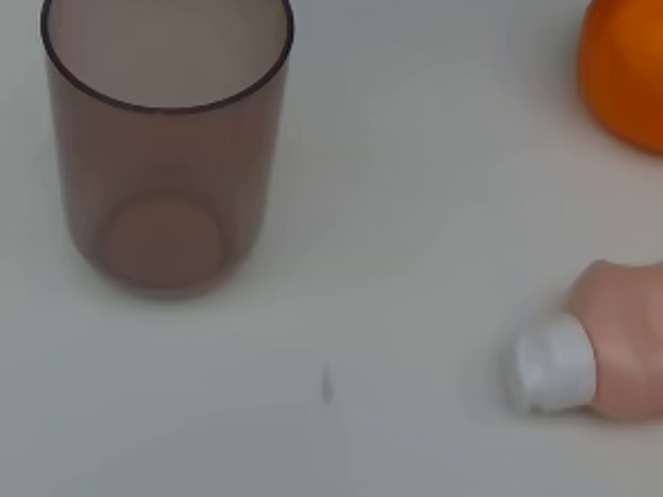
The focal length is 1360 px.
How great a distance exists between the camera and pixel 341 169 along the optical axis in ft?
1.573

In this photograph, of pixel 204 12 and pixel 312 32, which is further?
pixel 312 32

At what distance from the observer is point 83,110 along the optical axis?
0.364 metres

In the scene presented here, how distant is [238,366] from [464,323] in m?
0.075

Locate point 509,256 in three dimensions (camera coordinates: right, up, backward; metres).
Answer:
(0.059, -0.003, -0.464)

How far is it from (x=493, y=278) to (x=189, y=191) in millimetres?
121

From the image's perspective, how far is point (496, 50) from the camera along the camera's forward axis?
520 millimetres

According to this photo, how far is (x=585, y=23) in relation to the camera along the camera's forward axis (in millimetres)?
497

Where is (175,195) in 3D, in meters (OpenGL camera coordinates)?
(-0.044, 0.015, -0.387)

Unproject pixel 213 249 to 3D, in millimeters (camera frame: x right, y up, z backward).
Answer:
(-36, 0, -420)

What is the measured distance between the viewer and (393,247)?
1.515ft

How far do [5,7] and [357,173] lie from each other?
15.1 cm

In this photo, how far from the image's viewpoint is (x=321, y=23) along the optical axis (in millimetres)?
520

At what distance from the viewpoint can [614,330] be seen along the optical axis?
413 mm

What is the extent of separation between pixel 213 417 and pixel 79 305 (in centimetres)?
5.9

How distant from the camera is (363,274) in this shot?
0.454 m

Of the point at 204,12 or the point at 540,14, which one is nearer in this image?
the point at 204,12

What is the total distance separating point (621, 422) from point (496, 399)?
3.8 cm

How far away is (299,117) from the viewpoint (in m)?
0.492

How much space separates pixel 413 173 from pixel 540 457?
4.48 inches

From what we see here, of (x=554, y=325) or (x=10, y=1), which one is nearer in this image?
(x=554, y=325)
